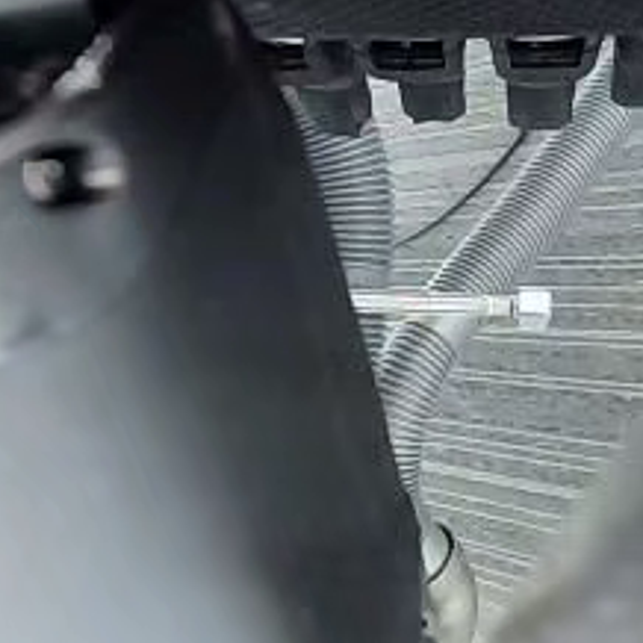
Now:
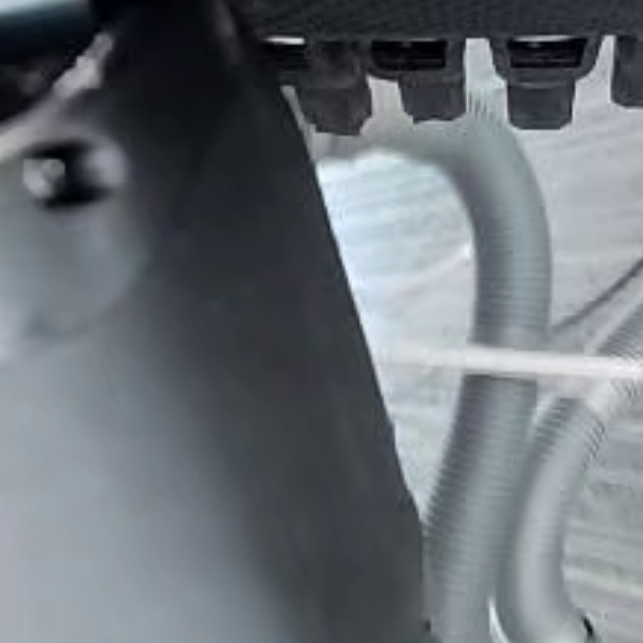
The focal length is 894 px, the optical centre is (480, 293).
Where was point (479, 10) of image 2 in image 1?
on the gripper
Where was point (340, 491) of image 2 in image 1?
on the gripper
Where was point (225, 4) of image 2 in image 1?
on the gripper
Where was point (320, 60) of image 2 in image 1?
on the gripper
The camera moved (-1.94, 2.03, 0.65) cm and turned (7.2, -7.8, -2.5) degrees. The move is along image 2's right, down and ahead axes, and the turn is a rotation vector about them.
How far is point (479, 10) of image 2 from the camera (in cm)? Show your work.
In image 1: it moves with the camera, so can't triangulate
Depth ≈ 8.4 cm
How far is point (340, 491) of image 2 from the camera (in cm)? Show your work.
In image 1: it moves with the camera, so can't triangulate
Depth ≈ 7.2 cm
